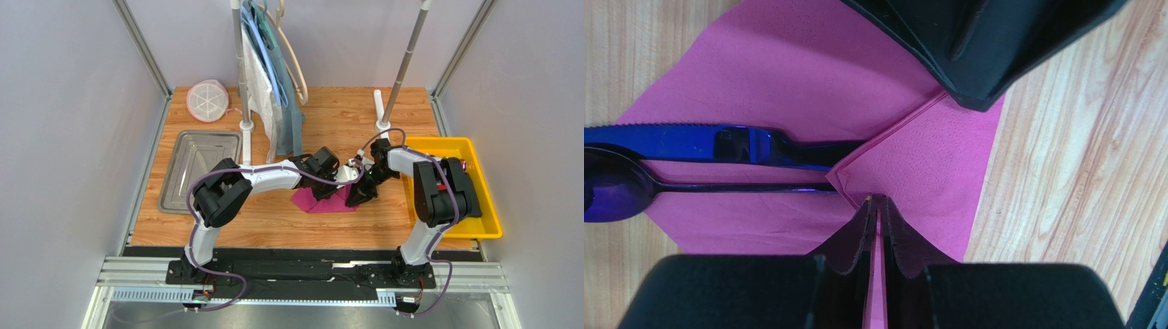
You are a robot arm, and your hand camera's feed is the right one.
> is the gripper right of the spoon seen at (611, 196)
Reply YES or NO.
YES
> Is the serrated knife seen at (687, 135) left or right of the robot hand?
left
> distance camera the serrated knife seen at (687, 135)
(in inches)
5.6in
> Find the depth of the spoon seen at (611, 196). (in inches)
5.4in
